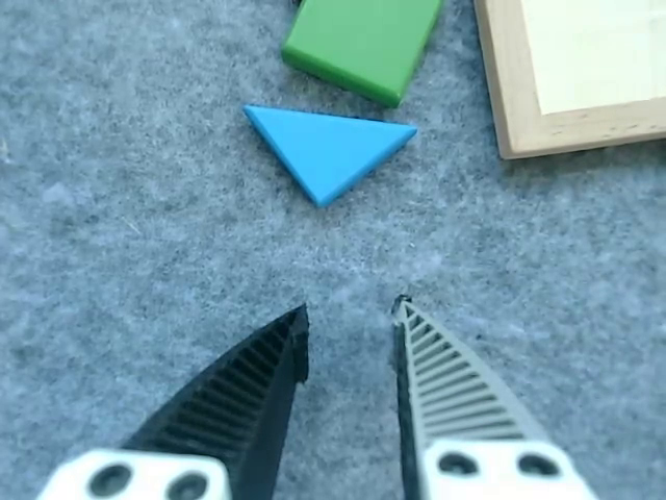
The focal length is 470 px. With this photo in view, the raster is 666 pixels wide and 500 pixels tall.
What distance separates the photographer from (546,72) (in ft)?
0.404

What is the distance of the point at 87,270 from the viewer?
127 millimetres

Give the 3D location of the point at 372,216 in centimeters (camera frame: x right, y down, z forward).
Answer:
(1.1, -1.0, 12.9)

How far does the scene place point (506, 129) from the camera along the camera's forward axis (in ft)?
0.400

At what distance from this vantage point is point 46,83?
0.429 ft

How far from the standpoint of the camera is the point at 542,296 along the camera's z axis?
0.127 meters

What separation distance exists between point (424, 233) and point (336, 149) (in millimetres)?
33

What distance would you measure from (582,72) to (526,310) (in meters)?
0.064

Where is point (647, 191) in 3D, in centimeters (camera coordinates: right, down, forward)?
(8.6, -1.6, 12.9)

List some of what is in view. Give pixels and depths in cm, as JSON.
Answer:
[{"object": "green square", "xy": [361, 43], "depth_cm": 12.2}, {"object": "blue triangle", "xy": [328, 149], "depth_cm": 12.2}]

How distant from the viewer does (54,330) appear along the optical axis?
12.6cm

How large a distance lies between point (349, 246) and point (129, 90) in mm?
74

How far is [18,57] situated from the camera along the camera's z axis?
131 millimetres

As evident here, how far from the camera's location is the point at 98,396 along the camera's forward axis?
0.410 feet
